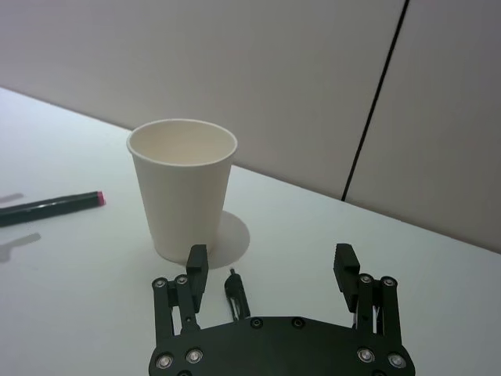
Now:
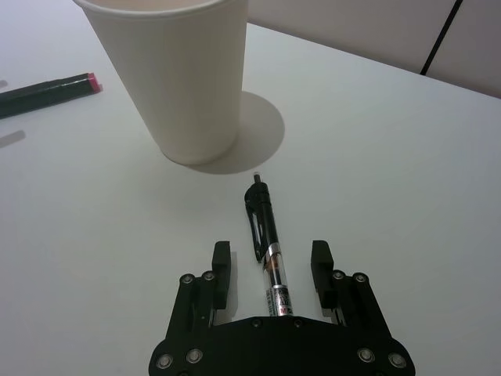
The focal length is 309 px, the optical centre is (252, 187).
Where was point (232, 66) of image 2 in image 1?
[220, 195]
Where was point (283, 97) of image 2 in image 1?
[247, 214]
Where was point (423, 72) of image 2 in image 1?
[343, 198]
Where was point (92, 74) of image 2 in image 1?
[100, 192]
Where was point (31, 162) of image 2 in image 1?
[45, 258]
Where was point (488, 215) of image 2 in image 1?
hidden
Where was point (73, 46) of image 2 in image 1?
[81, 170]
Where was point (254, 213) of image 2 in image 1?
[231, 297]
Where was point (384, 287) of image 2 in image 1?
hidden
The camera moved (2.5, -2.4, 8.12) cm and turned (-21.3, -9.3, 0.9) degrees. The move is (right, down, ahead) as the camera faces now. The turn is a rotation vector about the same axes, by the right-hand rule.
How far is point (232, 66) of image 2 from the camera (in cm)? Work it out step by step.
Match in image 1: (220, 195)
Lens distortion: small
With the camera's turn undone = (220, 195) rotated by (21.3, 9.3, -0.9) degrees = (270, 76)
Disparity in x = 270 - 232 = 38 px
Pixels from centre = 270 - 252 = 18 px
Depth = (focal length * move right - pixels from centre * move ahead) / disparity = (309 * 2.5 - 18 * 8.12) / 38 = (772.5 - 146.16) / 38 = 626.34 / 38 = 16.5 cm
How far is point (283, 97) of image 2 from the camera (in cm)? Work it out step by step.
Match in image 1: (247, 214)
Lens distortion: small
With the camera's turn undone = (247, 214) rotated by (21.3, 9.3, -0.9) degrees = (298, 96)
Disparity in x = 298 - 283 = 15 px
Pixels from centre = 298 - 252 = 46 px
Depth = (focal length * move right - pixels from centre * move ahead) / disparity = (309 * 2.5 - 46 * 8.12) / 15 = (772.5 - 373.52) / 15 = 398.98 / 15 = 26.6 cm
